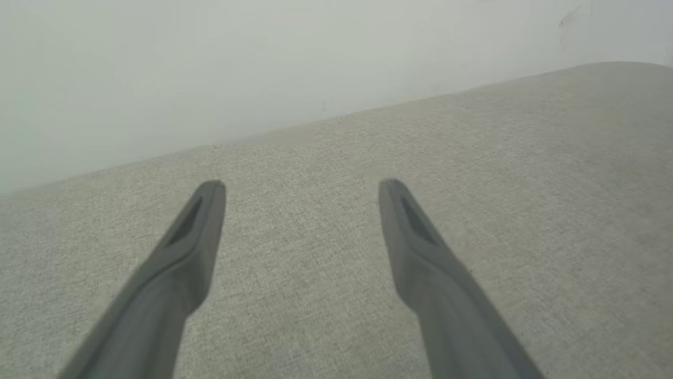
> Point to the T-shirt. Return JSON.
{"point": null}
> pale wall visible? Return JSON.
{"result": true}
